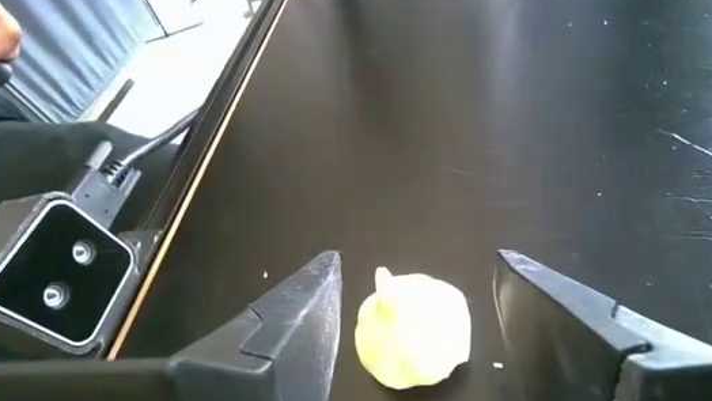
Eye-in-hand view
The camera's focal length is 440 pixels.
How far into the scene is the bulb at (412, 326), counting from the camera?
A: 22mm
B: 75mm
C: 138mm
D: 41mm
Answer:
C: 138mm
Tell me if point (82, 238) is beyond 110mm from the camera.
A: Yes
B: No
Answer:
A: Yes
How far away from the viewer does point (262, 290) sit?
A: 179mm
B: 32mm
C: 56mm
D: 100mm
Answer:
A: 179mm
